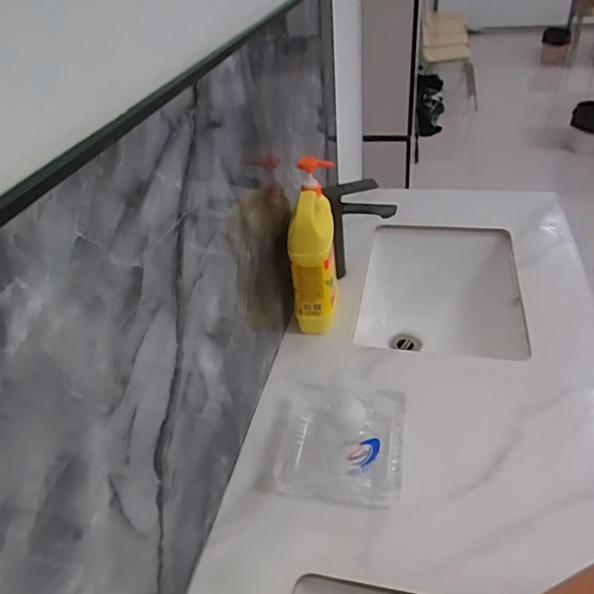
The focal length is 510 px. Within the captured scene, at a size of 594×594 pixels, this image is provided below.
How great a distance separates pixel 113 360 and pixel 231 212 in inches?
9.90

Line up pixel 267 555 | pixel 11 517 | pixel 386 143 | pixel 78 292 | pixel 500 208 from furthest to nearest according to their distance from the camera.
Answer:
pixel 386 143, pixel 500 208, pixel 267 555, pixel 78 292, pixel 11 517

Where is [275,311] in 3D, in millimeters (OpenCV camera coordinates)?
(-33, 22, 783)

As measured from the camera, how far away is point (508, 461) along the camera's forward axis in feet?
2.001

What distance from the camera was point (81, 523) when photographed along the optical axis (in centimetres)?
35.0

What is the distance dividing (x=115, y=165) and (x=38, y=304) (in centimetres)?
11.7

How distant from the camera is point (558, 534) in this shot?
54.5 centimetres

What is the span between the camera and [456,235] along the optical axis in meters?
1.064

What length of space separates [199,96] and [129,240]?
0.176 meters

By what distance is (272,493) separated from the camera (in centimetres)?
60.6

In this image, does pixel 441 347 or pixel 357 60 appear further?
pixel 357 60

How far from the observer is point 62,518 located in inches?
13.02

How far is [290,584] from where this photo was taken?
53.3 cm

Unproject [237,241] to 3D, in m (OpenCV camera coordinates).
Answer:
(-0.070, -0.066, 0.600)

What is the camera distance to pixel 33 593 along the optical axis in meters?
0.311

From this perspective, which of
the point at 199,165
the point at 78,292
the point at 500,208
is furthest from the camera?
the point at 500,208

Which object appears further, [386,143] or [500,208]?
[386,143]

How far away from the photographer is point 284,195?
2.676ft

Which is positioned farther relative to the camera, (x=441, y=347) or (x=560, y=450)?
(x=441, y=347)

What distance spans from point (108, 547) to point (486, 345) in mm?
791

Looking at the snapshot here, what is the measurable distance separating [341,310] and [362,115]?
93.6 centimetres

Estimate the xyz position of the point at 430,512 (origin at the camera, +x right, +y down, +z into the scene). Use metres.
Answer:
(0.152, 0.246, 0.580)

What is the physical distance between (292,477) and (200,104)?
1.356 feet
